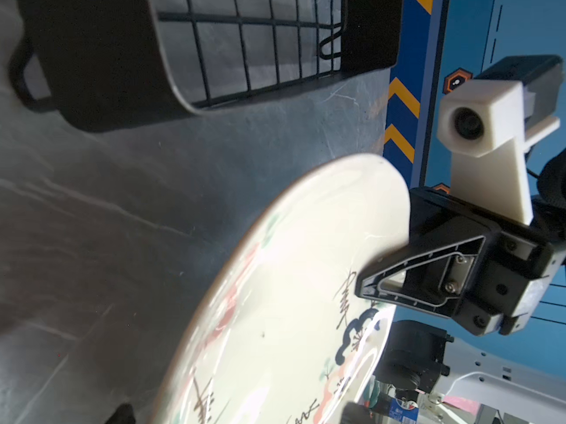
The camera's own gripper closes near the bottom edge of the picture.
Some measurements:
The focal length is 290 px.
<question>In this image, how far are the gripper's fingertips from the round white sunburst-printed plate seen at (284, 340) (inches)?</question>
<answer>Distance is 2.6 in.</answer>
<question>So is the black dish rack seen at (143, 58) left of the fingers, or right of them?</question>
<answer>Left, judging by the image.</answer>
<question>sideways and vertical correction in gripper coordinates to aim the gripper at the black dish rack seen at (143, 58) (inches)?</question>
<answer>Go 0.8 in left and 3.7 in up.</answer>
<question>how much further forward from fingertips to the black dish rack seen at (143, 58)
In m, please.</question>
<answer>0.008 m ahead.</answer>
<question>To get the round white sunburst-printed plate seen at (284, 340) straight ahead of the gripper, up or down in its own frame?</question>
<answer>Move down.</answer>
